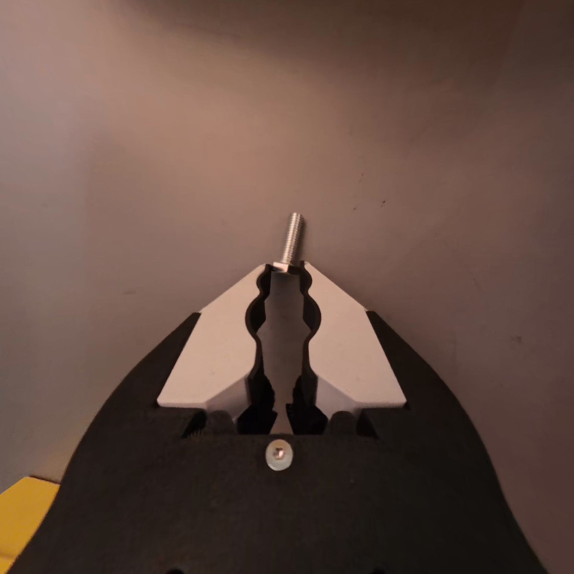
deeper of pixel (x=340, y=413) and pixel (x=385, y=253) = pixel (x=385, y=253)
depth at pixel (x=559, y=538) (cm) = 17.7
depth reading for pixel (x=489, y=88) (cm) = 13.2
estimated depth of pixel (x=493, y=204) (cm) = 14.2
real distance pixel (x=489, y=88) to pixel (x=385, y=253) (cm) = 10.2
